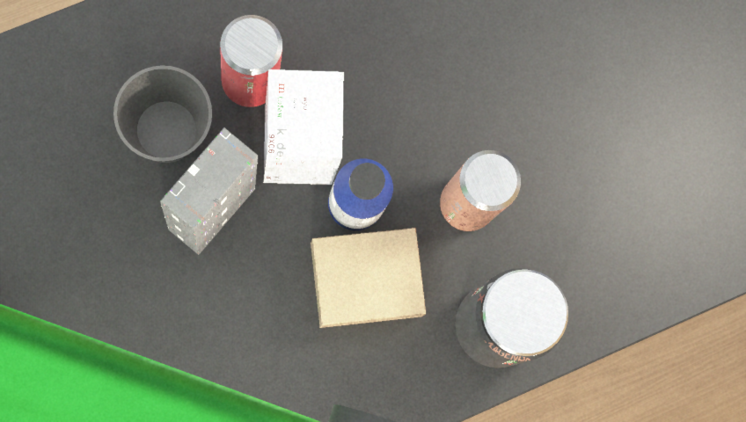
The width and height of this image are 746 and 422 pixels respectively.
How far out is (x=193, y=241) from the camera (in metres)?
1.322

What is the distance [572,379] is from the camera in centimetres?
225.1

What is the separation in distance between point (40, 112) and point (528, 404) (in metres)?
1.056

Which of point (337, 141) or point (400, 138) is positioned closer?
point (337, 141)

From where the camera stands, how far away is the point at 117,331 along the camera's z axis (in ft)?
4.550

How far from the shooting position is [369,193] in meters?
1.296

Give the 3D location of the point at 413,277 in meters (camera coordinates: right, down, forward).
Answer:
(0.036, 0.060, 1.384)

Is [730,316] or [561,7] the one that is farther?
[730,316]

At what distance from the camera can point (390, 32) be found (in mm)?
1452

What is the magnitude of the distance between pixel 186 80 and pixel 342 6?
18.3cm

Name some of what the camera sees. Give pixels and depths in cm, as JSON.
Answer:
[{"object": "cup", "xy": [163, 113], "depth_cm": 141.6}, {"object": "can", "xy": [249, 58], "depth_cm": 129.9}]

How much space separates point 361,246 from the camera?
138.4 cm

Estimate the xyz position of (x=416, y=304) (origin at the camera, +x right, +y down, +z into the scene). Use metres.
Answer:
(0.039, 0.085, 1.381)

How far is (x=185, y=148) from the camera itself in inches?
55.65

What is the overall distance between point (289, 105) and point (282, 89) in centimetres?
1.5

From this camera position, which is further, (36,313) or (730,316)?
(730,316)

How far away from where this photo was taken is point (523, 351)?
50.01 inches

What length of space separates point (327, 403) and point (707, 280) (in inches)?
14.90
